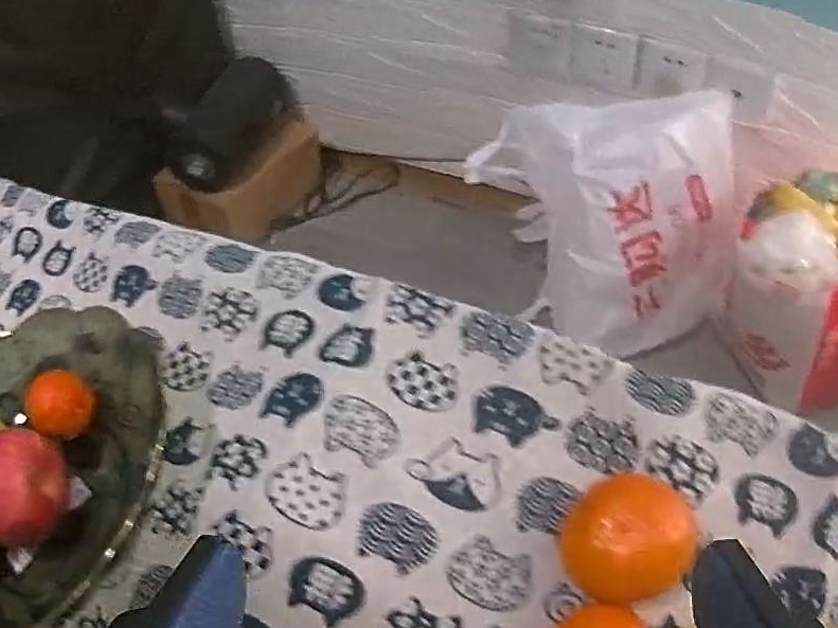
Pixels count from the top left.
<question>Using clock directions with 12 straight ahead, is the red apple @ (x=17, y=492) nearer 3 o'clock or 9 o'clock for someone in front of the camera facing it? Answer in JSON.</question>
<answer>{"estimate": "3 o'clock"}</answer>
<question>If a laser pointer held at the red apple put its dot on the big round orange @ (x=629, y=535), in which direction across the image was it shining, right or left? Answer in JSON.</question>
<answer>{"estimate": "right"}</answer>
